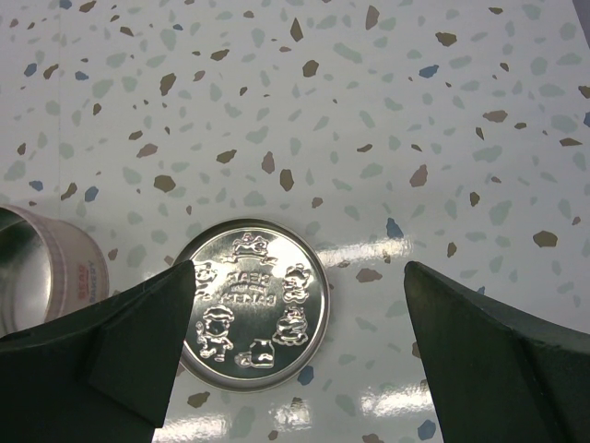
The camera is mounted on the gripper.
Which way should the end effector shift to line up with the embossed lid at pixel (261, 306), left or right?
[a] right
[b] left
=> [b] left
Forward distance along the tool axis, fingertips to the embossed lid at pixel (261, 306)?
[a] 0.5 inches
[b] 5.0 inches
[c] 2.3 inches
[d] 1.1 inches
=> [c] 2.3 inches
